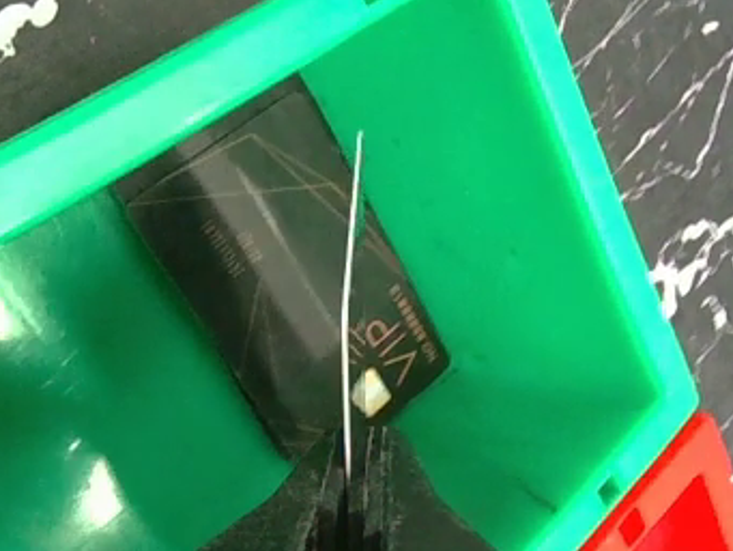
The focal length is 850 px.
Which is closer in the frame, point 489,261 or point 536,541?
point 536,541

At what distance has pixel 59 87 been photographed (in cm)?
18.8

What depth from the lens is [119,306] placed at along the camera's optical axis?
194 mm

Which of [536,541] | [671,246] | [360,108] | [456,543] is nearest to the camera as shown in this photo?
[456,543]

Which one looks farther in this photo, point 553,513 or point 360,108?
point 360,108

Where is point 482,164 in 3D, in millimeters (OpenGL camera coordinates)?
(25, 23, -182)

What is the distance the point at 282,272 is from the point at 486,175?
0.194 ft

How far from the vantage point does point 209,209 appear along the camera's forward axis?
202 mm

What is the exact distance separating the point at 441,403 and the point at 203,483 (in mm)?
66

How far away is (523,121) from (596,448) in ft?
0.229

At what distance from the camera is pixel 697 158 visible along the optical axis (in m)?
0.311

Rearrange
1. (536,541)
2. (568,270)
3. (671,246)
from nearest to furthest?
1. (536,541)
2. (568,270)
3. (671,246)

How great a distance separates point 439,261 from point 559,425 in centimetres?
5.2

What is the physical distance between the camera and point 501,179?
180mm

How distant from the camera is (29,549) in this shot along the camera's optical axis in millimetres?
184

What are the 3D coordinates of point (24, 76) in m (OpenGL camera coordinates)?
(-0.072, 0.041, -0.184)

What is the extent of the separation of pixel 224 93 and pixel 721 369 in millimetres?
265

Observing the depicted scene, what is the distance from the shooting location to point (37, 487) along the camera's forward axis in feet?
0.606

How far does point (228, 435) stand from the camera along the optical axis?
209mm

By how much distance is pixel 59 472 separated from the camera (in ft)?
0.614

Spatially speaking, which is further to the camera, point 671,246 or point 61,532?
point 671,246

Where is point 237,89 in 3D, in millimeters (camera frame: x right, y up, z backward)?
(-18, 26, -121)
